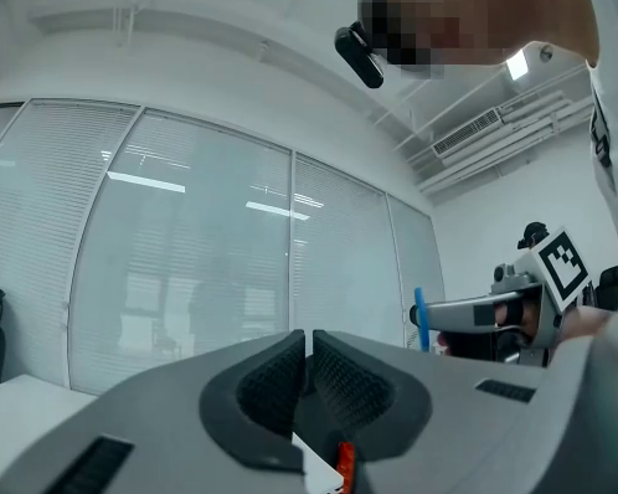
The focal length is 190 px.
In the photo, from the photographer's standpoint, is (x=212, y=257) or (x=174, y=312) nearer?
(x=174, y=312)

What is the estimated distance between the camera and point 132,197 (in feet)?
2.160

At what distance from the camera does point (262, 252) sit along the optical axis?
95.5 cm

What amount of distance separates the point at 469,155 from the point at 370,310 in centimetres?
206.7

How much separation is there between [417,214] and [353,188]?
108.0cm

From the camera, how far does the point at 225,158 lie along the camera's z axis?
961 mm

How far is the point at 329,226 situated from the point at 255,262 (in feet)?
1.823

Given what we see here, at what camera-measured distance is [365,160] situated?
1.704m

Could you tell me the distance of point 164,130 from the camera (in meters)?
0.790

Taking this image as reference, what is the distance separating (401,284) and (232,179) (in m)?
1.501

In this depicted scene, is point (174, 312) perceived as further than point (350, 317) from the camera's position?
No

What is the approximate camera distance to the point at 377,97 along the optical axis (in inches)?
63.65

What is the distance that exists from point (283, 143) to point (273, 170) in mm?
251

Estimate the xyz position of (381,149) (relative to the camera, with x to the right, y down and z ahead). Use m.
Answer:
(0.859, -1.140, 1.969)

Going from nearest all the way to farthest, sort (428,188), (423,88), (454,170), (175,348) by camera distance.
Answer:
(175,348)
(423,88)
(454,170)
(428,188)

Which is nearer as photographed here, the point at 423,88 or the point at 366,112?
the point at 423,88

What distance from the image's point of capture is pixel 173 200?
2.520 ft

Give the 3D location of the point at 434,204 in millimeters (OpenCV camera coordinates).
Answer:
(1769, -589, 2313)

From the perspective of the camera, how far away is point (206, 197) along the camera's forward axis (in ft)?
2.824

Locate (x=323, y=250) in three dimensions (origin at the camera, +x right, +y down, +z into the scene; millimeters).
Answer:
(89, 19, 1155)

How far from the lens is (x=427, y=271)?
1820mm

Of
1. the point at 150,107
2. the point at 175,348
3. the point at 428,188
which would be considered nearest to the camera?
the point at 175,348

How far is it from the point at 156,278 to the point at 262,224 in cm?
57.9
